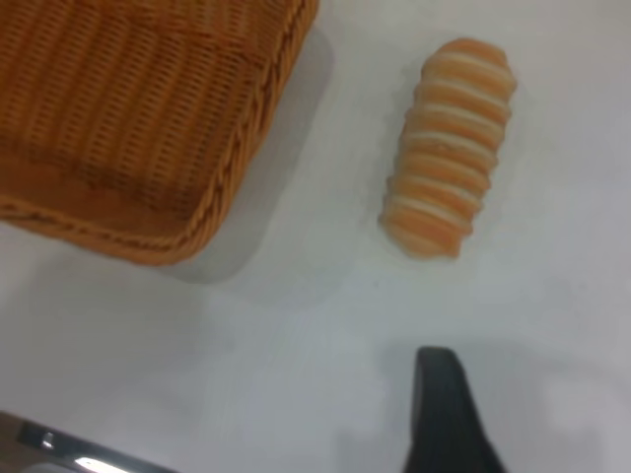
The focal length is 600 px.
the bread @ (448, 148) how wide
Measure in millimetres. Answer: 62 mm
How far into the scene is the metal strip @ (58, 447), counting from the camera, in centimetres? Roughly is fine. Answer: 39 cm
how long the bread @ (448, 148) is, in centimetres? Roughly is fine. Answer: 15 cm
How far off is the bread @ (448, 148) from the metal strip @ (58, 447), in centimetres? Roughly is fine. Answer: 31 cm
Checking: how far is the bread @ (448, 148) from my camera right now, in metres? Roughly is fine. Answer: 0.37 m
